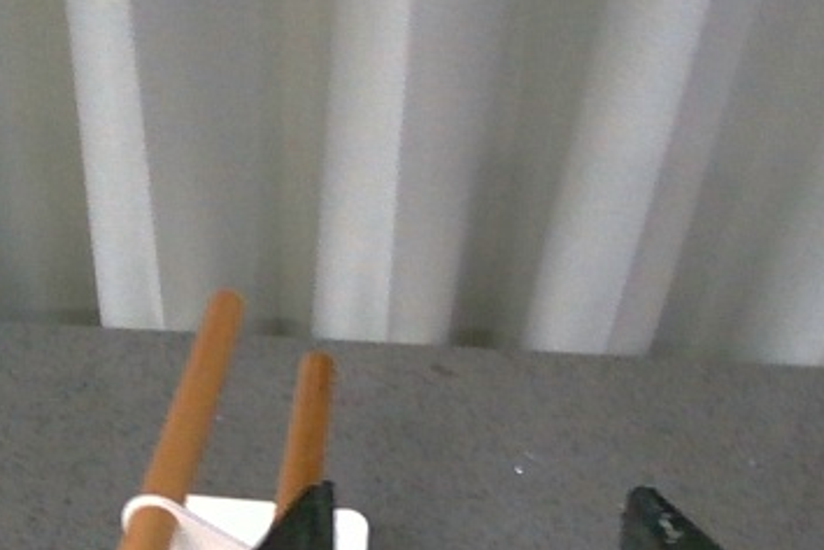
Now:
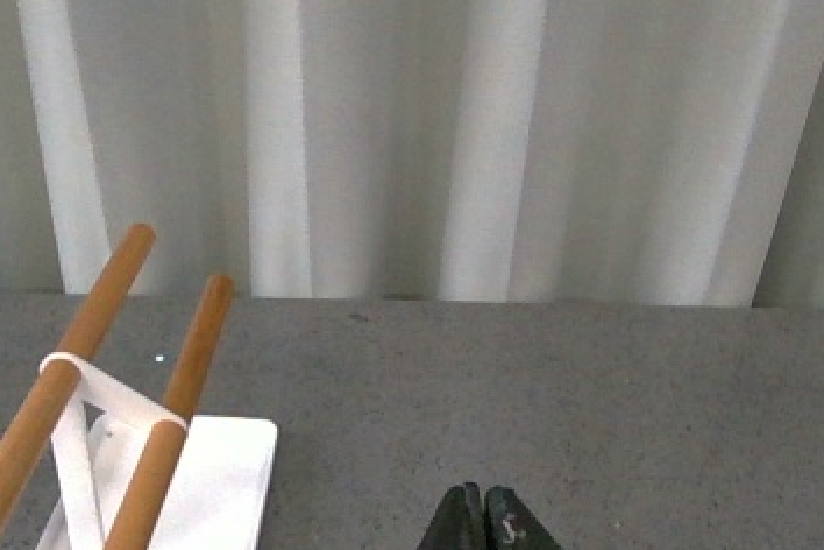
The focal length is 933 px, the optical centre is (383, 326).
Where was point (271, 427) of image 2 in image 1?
[361, 522]
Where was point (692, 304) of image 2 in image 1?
[809, 363]
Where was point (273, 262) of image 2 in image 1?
[344, 300]
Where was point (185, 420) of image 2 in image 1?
out of view
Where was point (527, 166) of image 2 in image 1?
[648, 209]
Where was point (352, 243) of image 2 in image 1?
[436, 284]
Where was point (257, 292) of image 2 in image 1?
[320, 332]
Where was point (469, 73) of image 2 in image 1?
[592, 101]
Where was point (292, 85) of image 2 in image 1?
[388, 108]
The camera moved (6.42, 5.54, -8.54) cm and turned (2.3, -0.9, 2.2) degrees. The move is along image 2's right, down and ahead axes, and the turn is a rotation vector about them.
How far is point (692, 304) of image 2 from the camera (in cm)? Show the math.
Same point in image 1: (809, 363)
Lens distortion: small
Corrected for the turn = (809, 363) rotated by (-2.3, 0.9, -2.2) degrees = (830, 384)
Shift in x = 830 - 692 = 138 px
Pixels from centre = 830 - 383 = 447 px
Depth = (focal length × move right - pixels from centre × move ahead) / shift = (933 × 6.42 - 447 × (-8.54)) / 138 = (5989.86 - (-3817.38)) / 138 = 9807.24 / 138 = 71.1 cm
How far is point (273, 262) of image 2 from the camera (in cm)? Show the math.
Same point in image 1: (344, 300)
Lens distortion: small
Corrected for the turn = (344, 300) rotated by (-2.3, 0.9, -2.2) degrees = (358, 339)
Shift in x = 358 - 273 = 85 px
Pixels from centre = 358 - 383 = -25 px
Depth = (focal length × move right - pixels from centre × move ahead) / shift = (933 × 6.42 - (-25) × (-8.54)) / 85 = (5989.86 - 213.5) / 85 = 5776.36 / 85 = 68.0 cm
